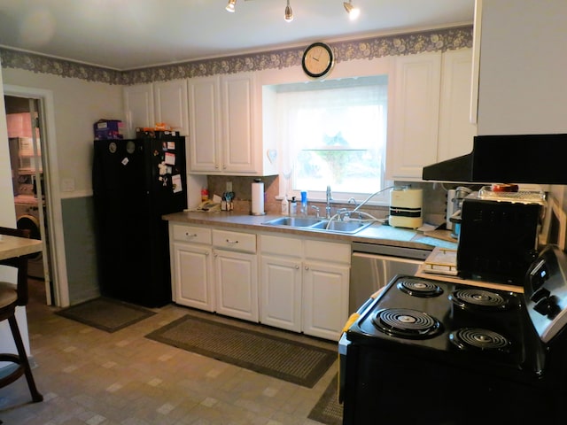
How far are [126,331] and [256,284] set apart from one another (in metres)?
1.14

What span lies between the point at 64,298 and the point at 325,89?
315 cm

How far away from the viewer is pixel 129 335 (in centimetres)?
313

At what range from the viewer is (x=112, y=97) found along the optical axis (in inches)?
159

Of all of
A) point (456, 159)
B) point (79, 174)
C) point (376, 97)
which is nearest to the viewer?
point (456, 159)

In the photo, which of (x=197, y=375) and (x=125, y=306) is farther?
(x=125, y=306)

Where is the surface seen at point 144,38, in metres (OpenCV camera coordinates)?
(-1.06, -1.34, 2.96)

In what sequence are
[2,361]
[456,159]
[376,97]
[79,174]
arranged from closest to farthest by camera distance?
[456,159], [2,361], [376,97], [79,174]

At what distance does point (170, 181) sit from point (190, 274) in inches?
35.9

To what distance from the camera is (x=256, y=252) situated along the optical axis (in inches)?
125

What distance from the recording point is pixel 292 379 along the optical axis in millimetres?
2514

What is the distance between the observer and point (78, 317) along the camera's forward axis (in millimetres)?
3475

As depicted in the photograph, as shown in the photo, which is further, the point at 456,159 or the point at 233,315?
the point at 233,315

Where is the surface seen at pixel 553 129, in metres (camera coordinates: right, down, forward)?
(0.56, -0.17, 0.80)

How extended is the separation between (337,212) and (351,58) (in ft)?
4.11

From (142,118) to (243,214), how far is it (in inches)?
59.4

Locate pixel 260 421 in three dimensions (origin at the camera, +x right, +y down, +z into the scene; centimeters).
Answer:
(-12, 115, 212)

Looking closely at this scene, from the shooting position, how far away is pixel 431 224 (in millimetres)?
3021

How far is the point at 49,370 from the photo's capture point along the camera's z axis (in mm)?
2621

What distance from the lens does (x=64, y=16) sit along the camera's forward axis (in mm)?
2492

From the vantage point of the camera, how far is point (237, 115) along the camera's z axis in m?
3.45

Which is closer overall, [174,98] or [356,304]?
[356,304]

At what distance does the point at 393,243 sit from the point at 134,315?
2.39 metres
